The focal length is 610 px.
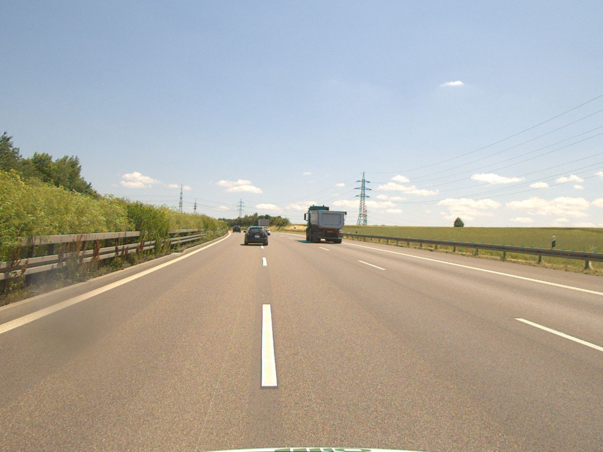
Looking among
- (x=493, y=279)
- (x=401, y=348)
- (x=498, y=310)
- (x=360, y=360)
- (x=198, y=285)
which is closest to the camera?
(x=360, y=360)

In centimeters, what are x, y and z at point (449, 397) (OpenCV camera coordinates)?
(136, 152, 567)

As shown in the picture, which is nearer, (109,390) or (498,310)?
(109,390)

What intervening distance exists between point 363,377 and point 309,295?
7745 mm

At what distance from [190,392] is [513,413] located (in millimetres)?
2902

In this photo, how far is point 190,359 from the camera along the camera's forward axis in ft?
23.7

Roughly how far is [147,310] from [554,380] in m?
7.41

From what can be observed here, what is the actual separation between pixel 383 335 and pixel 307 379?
117 inches

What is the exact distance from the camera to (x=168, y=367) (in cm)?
675

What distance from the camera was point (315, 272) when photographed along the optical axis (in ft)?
69.5

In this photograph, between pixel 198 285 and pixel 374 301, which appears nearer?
pixel 374 301

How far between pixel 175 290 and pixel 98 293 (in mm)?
1823

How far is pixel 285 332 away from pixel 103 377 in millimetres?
3255

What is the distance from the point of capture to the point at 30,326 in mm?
9356

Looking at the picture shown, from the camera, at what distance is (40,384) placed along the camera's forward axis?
595cm

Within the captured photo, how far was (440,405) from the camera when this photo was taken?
5.38 m

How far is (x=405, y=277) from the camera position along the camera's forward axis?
1934 centimetres

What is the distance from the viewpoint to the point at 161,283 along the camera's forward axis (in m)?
16.5

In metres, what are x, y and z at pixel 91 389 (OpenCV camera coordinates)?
(-2.02, 1.50, 5.82)

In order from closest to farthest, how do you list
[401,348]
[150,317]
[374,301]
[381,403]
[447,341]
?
[381,403], [401,348], [447,341], [150,317], [374,301]

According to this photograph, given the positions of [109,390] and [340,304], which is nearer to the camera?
[109,390]

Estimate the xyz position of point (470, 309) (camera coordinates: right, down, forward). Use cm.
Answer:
(325, 153, 1182)

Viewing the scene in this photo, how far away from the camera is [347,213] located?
188 ft
